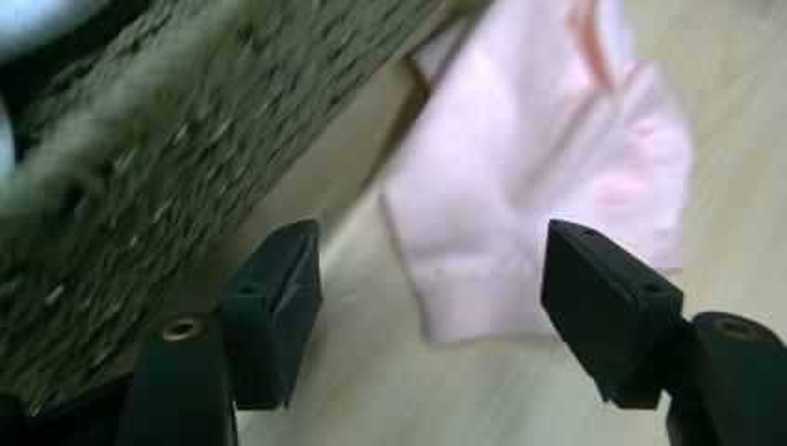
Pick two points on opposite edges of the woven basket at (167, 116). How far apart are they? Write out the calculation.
Real size: about 8.0 cm
Edge pixels: (49, 48), (244, 217)
Size in pixels = sqrt((244 - 49)^2 + (217 - 48)^2) = 258 px
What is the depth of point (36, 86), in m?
0.124
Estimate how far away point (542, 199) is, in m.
0.154
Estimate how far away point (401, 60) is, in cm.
15.8
